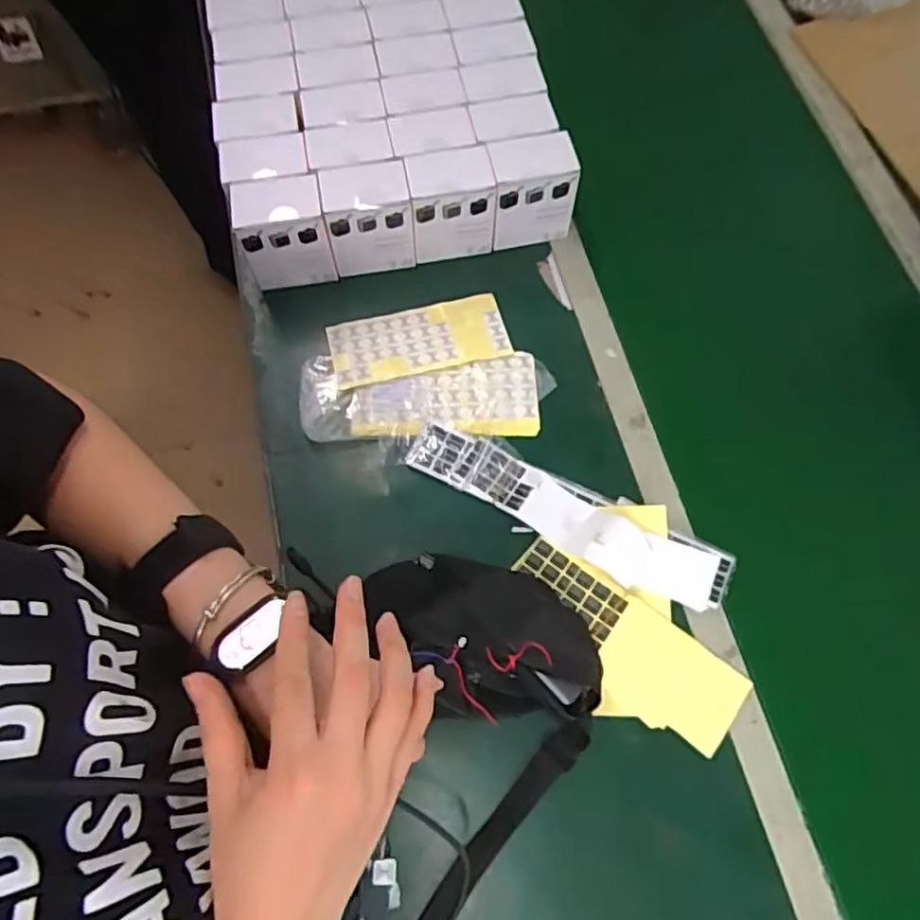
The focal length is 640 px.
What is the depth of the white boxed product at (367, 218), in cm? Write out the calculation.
Endpoints: (360, 165), (376, 273)
Actual size ≈ 13.6 cm
Size in pixels = √((376 - 360)² + (273 - 165)²) = 109 px
Depth = focal length · actual size / size in pixels = 640 · 13.6 / 109 = 79.9 cm
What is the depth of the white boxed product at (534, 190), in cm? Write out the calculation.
Endpoints: (534, 135), (534, 245)
Actual size ≈ 14.1 cm
Size in pixels = 245 - 135 = 110 px
Depth = focal length · actual size / size in pixels = 640 · 14.1 / 110 = 82.0 cm
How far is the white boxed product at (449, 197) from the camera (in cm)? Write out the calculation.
Endpoints: (444, 150), (458, 258)
Actual size ≈ 13.8 cm
Size in pixels = √((458 - 444)² + (258 - 150)²) = 109 px
Depth = focal length · actual size / size in pixels = 640 · 13.8 / 109 = 81.0 cm
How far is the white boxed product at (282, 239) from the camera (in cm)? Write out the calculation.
Endpoints: (273, 178), (290, 287)
Actual size ≈ 13.5 cm
Size in pixels = √((290 - 273)² + (287 - 178)²) = 110 px
Depth = focal length · actual size / size in pixels = 640 · 13.5 / 110 = 78.5 cm
